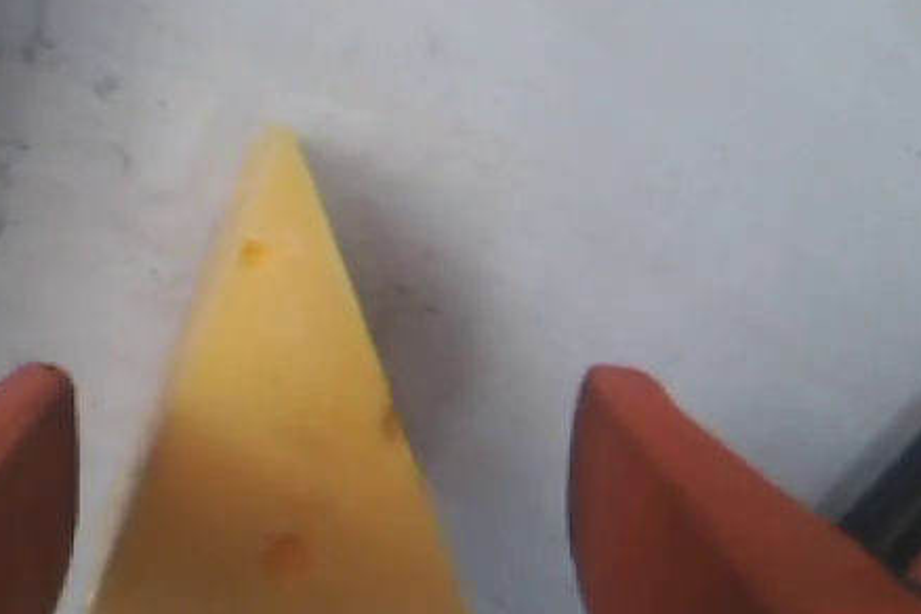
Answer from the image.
Tell me if the tool tip is pointed at the cheese with no more than 4 cm of miss. Yes or no? Answer: Yes
